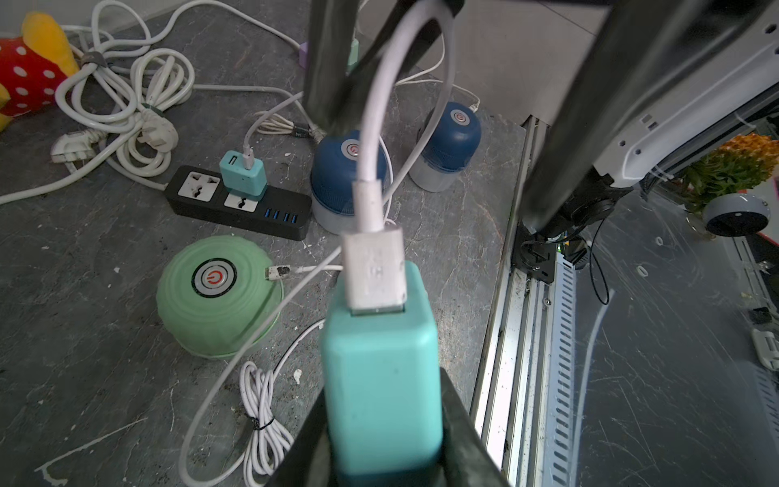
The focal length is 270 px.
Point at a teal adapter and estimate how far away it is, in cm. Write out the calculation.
Location: (379, 350)
Edges: (324, 374), (438, 363)
Apparent size = √((438 − 324)² + (374 − 363)²) = 115 px
Real size ≈ 2.6 cm
Distance = focal length × real size / apparent size = 270 × 2.6 / 115 = 6.1 cm
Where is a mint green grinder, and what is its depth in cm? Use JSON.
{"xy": [217, 298], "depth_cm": 19.8}
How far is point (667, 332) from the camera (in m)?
0.45
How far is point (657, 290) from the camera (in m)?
0.49
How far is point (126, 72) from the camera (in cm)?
40.3
